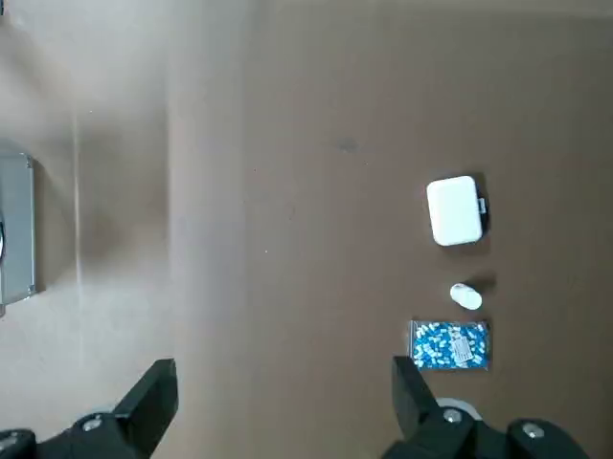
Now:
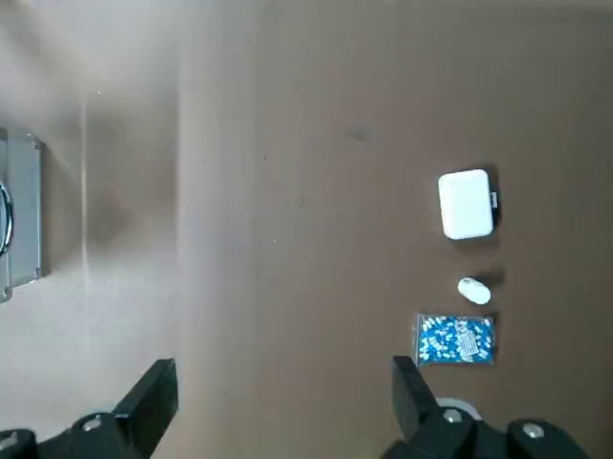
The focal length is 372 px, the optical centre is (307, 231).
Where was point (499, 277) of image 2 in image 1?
[490, 283]
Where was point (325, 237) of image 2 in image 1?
[316, 247]
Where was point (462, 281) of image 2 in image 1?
[454, 287]
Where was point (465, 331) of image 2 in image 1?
[458, 337]
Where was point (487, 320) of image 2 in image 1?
[480, 326]
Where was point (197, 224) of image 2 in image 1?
[189, 236]
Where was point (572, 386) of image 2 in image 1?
[567, 390]
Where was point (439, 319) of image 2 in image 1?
[432, 326]
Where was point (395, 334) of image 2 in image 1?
[388, 341]
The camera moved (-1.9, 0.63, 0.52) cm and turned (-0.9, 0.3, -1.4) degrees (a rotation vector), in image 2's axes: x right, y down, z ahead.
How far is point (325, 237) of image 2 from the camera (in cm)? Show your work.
In image 1: (316, 247)
Lens distortion: small
Without the rotation = (316, 247) rotated by (0.9, -0.3, 1.4) degrees = (314, 241)
Parallax in x = 314 - 325 = -11 px
Pixels from centre = 314 - 307 = 7 px
Depth = (focal length · move right - pixels from centre · move ahead) / parallax = (372 · (-1.9) - 7 · 0.52) / (-11) = (-706.8 - 3.64) / (-11) = -710.44 / (-11) = 64.6 cm
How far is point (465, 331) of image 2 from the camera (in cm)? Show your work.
In image 1: (458, 337)
Lens distortion: small
Without the rotation = (458, 337) rotated by (0.9, -0.3, 1.4) degrees = (453, 334)
Parallax in x = 453 - 465 = -12 px
Pixels from centre = 453 - 307 = 146 px
Depth = (focal length · move right - pixels from centre · move ahead) / parallax = (372 · (-1.9) - 146 · 0.52) / (-12) = (-706.8 - 75.92) / (-12) = -782.72 / (-12) = 65.2 cm
